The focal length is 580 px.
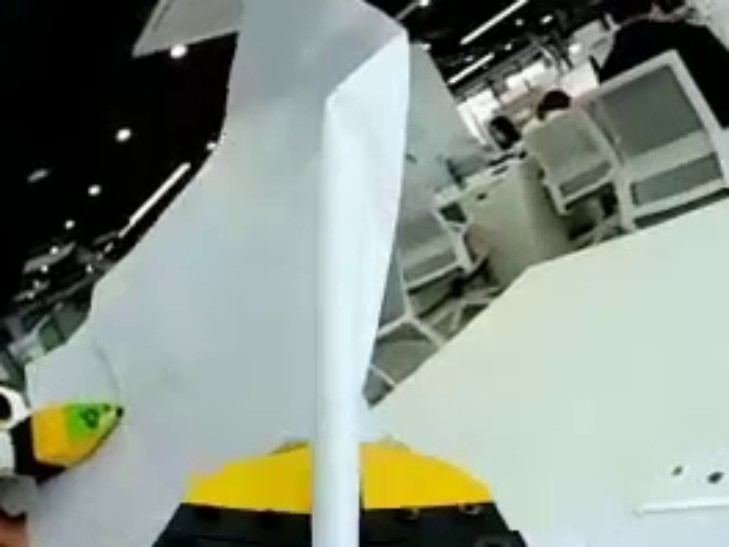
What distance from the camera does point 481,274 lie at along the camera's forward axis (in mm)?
3743

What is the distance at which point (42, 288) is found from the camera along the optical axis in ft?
17.904

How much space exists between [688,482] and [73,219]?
5973mm

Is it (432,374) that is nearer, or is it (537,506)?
(537,506)

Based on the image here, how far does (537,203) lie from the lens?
3.604 m

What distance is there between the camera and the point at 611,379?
20.13 inches

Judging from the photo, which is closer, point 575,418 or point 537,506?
point 537,506

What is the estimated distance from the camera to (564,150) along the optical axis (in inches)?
132.98

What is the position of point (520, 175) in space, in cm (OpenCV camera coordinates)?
(98.3, -59.6, 352.2)

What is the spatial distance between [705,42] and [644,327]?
155.5cm

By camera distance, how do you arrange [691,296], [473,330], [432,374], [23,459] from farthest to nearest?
[473,330] → [432,374] → [691,296] → [23,459]

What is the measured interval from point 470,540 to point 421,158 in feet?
19.275

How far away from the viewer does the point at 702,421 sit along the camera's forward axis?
14.42 inches

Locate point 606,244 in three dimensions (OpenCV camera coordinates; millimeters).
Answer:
(406, -39, 918)

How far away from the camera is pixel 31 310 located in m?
5.403

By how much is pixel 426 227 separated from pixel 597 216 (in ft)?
3.933

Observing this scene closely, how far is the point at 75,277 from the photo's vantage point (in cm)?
547.0

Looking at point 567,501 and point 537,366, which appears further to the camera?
point 537,366

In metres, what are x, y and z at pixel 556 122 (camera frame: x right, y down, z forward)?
(1.187, -0.892, 3.342)

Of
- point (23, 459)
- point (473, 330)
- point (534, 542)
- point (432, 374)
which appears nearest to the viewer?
point (23, 459)

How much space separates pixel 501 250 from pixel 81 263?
4.198m

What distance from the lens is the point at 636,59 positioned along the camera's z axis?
5.728ft

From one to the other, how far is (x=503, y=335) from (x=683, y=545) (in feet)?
1.744
